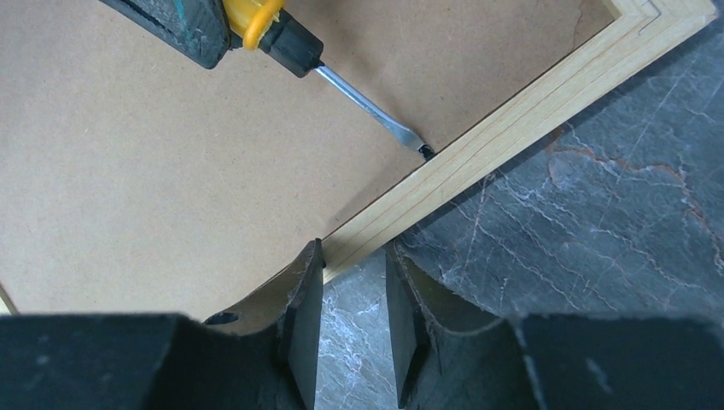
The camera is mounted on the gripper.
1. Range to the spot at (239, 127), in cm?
16.5 centimeters
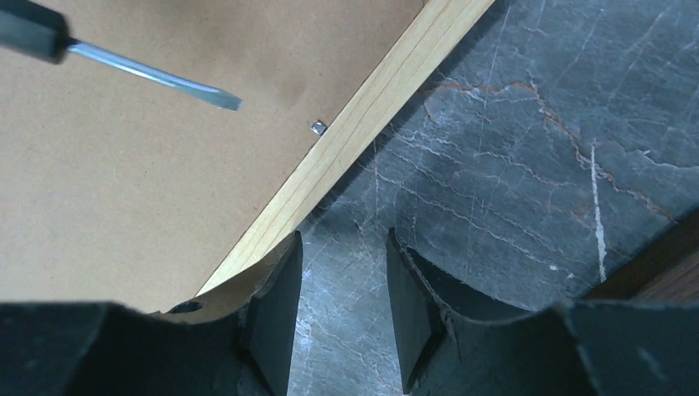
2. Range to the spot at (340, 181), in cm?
15.1 centimeters
